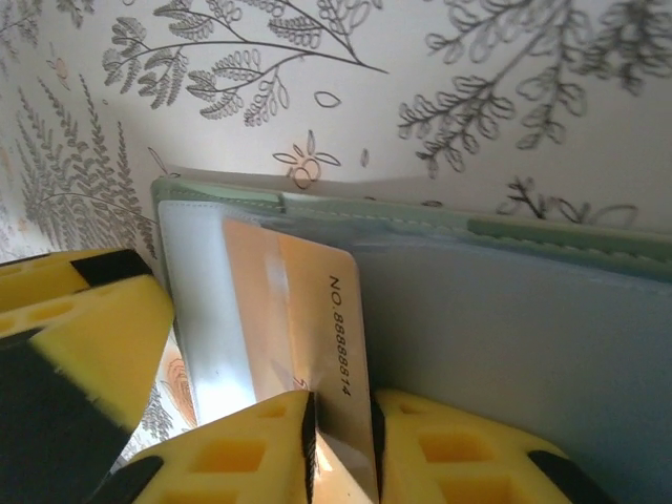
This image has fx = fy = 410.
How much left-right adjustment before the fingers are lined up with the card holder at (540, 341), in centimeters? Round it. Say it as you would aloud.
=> Right: three centimetres.
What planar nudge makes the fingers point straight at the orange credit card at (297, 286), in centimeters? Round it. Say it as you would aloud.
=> Left: one centimetre, up: three centimetres.
